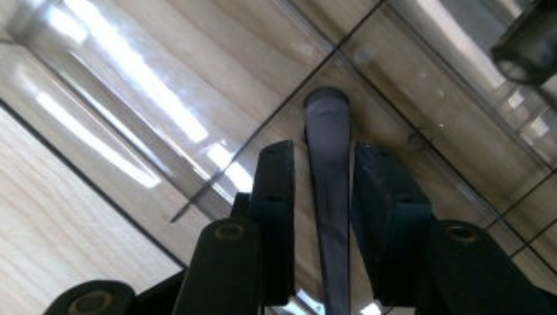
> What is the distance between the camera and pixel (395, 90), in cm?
Around 11.1 cm.
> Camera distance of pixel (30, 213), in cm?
Around 12.9 cm.
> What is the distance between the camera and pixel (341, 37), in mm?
Around 110 mm.
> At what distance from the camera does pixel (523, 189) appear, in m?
Around 0.113 m.
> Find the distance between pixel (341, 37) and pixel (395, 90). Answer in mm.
Around 23 mm.
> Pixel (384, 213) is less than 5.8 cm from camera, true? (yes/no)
No.
